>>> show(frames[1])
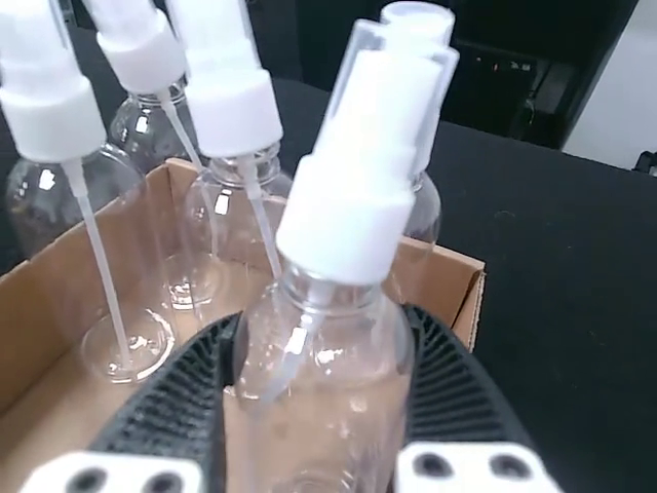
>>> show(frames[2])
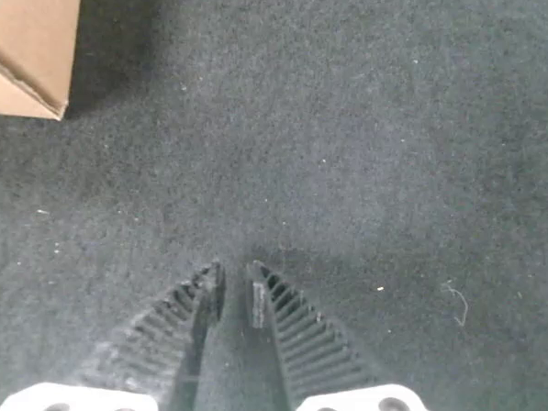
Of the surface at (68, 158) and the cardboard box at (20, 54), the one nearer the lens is the cardboard box at (20, 54).
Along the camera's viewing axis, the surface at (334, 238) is 14 cm out.
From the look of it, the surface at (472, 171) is 15 cm from the camera.
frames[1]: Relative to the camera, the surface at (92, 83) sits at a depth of 34 cm.
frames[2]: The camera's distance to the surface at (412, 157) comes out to 15 cm.
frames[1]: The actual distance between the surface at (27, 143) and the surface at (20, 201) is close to 2 cm.
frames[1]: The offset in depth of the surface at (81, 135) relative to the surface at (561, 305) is -11 cm.
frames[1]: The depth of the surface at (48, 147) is 11 cm.
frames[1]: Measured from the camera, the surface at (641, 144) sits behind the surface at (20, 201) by 110 cm.
